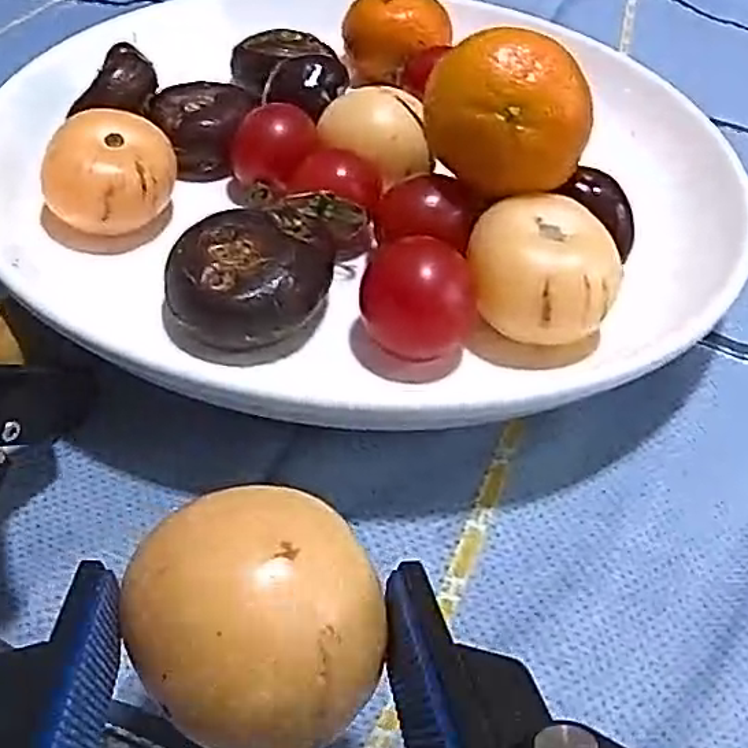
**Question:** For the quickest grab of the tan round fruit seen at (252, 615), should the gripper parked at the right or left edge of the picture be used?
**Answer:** left

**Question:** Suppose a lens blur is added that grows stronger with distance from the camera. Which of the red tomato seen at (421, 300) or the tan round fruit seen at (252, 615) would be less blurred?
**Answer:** the tan round fruit

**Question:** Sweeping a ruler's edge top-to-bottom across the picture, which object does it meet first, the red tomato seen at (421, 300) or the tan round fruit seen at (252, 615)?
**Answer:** the red tomato

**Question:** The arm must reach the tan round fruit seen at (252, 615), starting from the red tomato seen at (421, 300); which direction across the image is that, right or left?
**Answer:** left

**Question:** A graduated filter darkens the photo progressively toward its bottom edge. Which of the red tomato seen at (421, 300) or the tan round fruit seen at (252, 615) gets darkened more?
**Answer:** the tan round fruit

